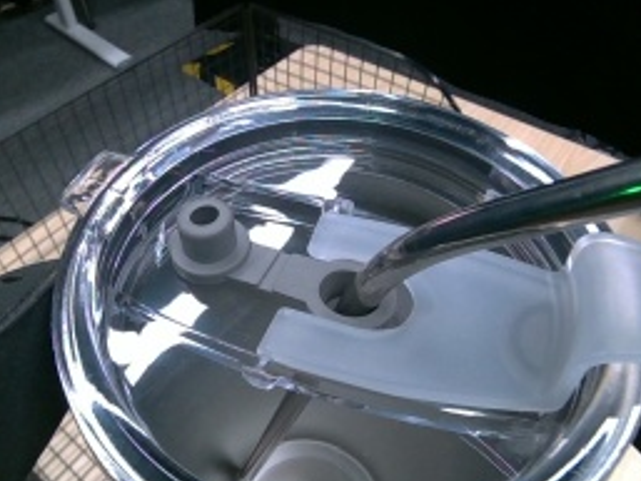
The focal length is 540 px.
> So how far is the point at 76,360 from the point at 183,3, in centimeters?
approx. 233.8 centimeters
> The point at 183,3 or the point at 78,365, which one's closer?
the point at 78,365
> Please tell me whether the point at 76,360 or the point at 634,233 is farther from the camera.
the point at 634,233
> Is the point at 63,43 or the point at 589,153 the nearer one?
the point at 589,153
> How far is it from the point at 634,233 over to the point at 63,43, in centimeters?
approx. 202.4 centimeters
